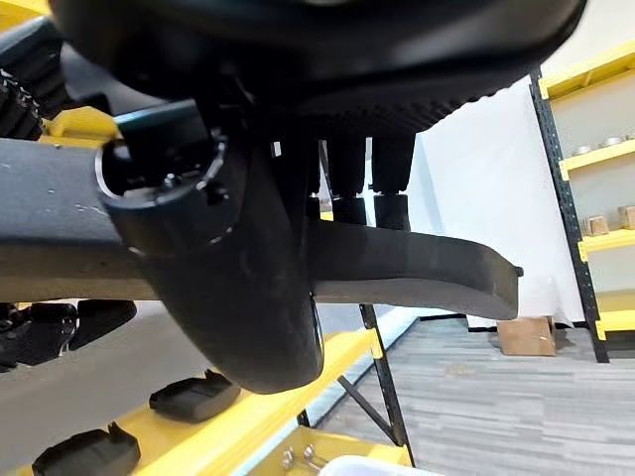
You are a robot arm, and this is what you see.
[INFO] spatial distance the surface at 396,439 to the surface at 346,231 (m): 1.12
[INFO] further back: the surface at 580,362 or the surface at 322,291: surface at 580,362
[INFO] the surface at 346,231 vs the surface at 600,139 farther: surface at 600,139
[INFO] the surface at 482,406 depth (from camera) (m): 1.49
[INFO] which nearer the surface at 557,152 vs the surface at 396,439: surface at 396,439
